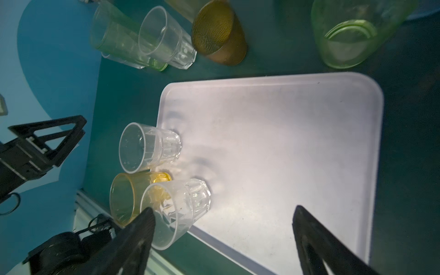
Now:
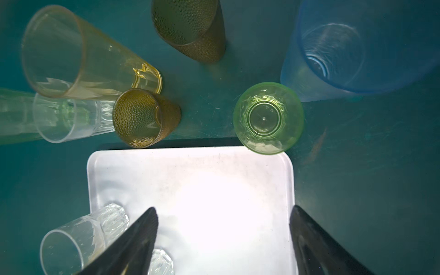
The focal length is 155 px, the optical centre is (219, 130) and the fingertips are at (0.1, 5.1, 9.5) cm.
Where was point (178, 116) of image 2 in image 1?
[243, 50]
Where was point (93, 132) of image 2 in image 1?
[171, 59]
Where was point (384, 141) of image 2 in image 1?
out of view
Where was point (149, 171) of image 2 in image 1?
[207, 103]
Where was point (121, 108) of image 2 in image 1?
[200, 26]
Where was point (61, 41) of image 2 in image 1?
out of view
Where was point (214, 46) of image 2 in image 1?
out of view
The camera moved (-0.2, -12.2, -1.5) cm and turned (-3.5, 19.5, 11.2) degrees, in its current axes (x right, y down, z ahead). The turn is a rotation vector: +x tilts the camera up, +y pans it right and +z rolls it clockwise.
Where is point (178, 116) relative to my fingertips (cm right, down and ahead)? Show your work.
Match in image 1: (243, 50)
Lens distortion: small
Corrected for the turn = (243, 50) rotated by (3.5, -19.5, -11.2) degrees = (172, 38)
Disparity in y = 38 - 116 = -78 px
Pixels from centre = 38 - 130 = -92 px
Depth = (focal length * move down - pixels from centre * move ahead) / disparity = (155 * (-12.2) - (-92) * (-1.5)) / (-78) = (-1891 - 138) / (-78) = -2029 / (-78) = 26.0 cm
Right of the camera: about -7.0 cm
Down from the camera: about -2.2 cm
From the fingertips = (right, down, depth) - fingertips = (-7.0, -2.2, 26.0) - (0.1, 5.1, 9.5) = (-7.1, -7.3, 16.5) cm
Would closing now pinch that exact spot? no
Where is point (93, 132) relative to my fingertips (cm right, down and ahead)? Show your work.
Match in image 1: (171, 59)
Lens distortion: small
Corrected for the turn = (171, 59) rotated by (3.5, -19.5, -11.2) degrees = (82, 50)
Disparity in y = 50 - 132 = -82 px
Pixels from centre = 50 - 130 = -80 px
Depth = (focal length * move down - pixels from centre * move ahead) / disparity = (155 * (-12.2) - (-80) * (-1.5)) / (-82) = (-1891 - 120) / (-82) = -2011 / (-82) = 24.5 cm
Right of the camera: about -20.1 cm
Down from the camera: about 0.3 cm
From the fingertips = (right, down, depth) - fingertips = (-20.1, 0.3, 24.5) - (0.1, 5.1, 9.5) = (-20.2, -4.8, 15.0) cm
Would closing now pinch that exact spot? no
